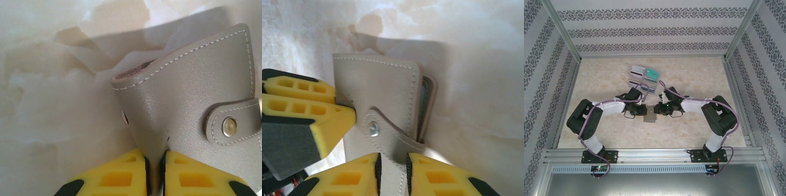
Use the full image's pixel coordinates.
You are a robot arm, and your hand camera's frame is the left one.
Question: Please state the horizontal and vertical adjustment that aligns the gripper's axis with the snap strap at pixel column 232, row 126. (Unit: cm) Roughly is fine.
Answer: 4 centimeters to the right, then 1 centimeter up

